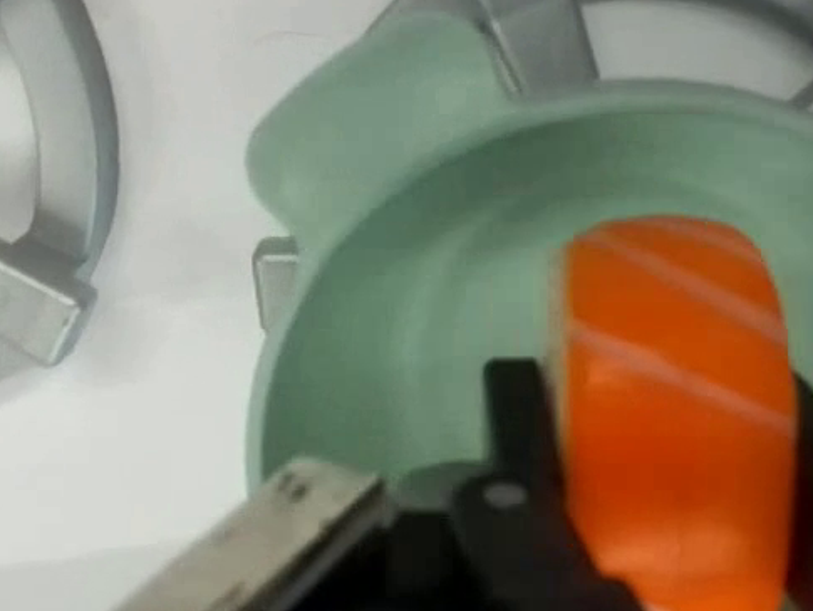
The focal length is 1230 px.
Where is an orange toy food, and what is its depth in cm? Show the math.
Location: (674, 343)
Edges: (563, 443), (795, 435)
Size in pixels = √((795 - 563)² + (443 - 435)²) = 232 px
Actual size ≈ 2.8 cm
Distance = focal length × actual size / size in pixels = 1230 × 2.8 / 232 = 14.8 cm
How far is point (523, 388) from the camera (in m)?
0.153
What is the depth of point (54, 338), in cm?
24.2
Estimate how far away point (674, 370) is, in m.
0.146
